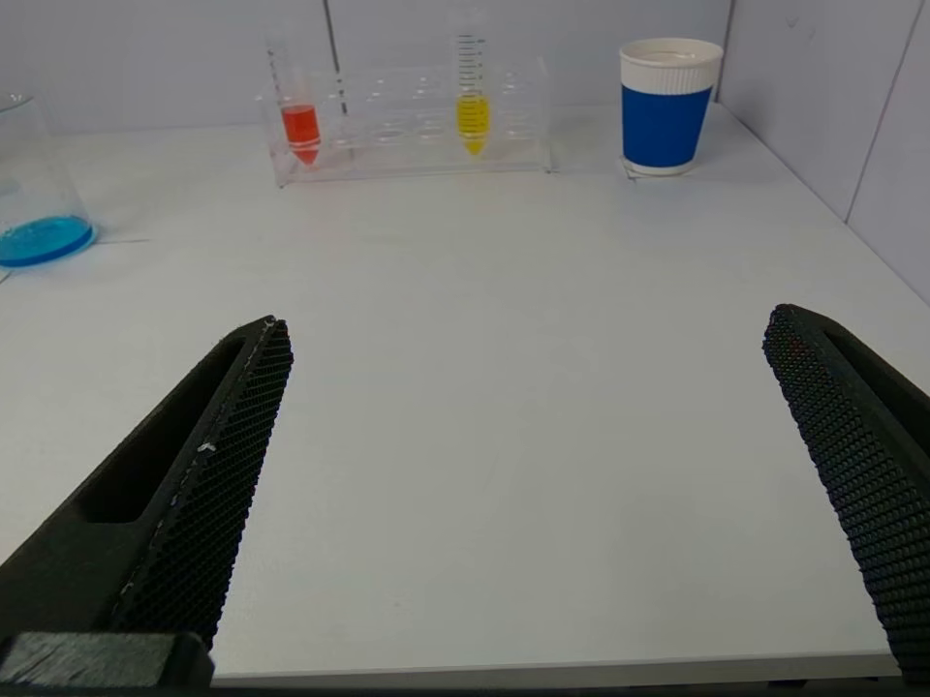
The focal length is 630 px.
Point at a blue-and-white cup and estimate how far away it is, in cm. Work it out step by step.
Pixel: (670, 66)
Opposite edges: (622, 106), (706, 106)
Span in the image = 706 - 622 = 84 px
Physical span ~ 6.4 cm
Distance = focal length * physical span / span in the image = 630 * 6.4 / 84 = 48.0 cm
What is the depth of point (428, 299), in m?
0.395
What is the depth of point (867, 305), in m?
0.372
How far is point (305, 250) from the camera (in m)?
0.451
